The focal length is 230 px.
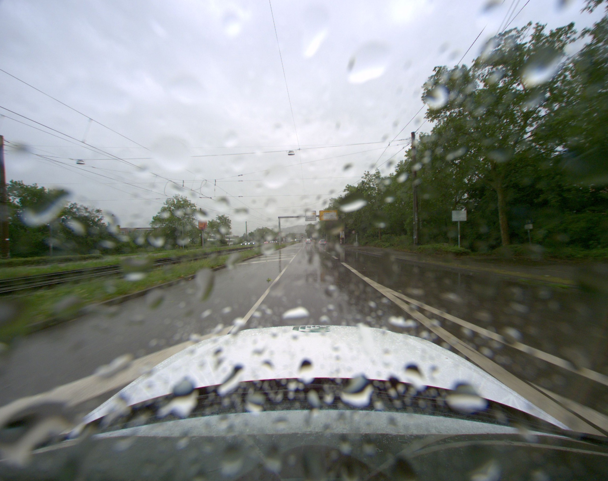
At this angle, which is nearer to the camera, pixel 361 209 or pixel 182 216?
pixel 361 209

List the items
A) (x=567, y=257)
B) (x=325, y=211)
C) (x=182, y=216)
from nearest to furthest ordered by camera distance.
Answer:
(x=567, y=257), (x=325, y=211), (x=182, y=216)

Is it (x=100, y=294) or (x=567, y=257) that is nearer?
(x=100, y=294)

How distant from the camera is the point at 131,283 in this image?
6.65m

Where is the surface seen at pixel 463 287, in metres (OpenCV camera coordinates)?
(4.81, 1.47, 7.07)

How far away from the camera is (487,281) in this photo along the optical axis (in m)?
7.83

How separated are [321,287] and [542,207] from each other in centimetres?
3347

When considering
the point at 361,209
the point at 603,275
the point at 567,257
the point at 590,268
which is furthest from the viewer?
the point at 361,209

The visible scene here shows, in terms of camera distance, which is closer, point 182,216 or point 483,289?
point 483,289

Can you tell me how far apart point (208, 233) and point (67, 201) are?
33519 millimetres

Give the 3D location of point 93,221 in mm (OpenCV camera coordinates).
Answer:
(-38273, -3067, 40591)

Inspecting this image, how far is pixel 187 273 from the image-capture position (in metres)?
9.32

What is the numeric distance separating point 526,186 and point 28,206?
2504 inches

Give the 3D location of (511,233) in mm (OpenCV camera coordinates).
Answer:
(17421, -465, 19551)

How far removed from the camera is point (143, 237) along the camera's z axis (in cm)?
5471

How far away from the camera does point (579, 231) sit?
13.4 m

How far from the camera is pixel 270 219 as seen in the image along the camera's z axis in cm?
4589

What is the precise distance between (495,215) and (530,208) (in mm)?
3892

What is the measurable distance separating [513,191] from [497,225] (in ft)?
11.3

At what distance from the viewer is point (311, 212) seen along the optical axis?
151 ft

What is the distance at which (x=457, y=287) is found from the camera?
6965 mm

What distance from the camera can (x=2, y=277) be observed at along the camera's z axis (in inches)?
392

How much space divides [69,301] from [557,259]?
72.7 ft
